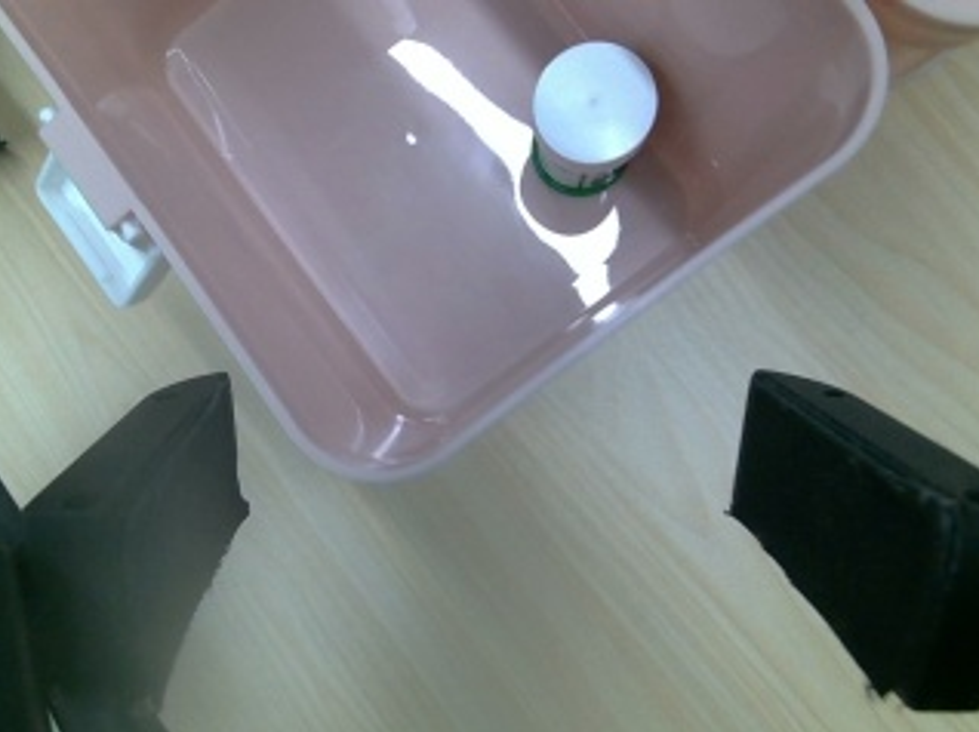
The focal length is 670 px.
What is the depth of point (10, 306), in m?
0.308
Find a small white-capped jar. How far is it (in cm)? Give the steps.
Position in the image: (595, 118)
Edge pixels: (534, 118), (654, 118)
Apparent span = 654 - 534 = 120 px
Physical span ≈ 3.9 cm
Depth = focal length · physical span / apparent span = 670 · 3.9 / 120 = 21.8 cm
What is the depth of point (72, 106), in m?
0.165
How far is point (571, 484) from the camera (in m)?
0.279
